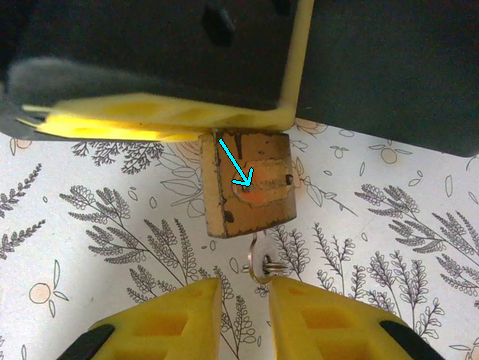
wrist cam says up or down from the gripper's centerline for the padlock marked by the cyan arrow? Up.
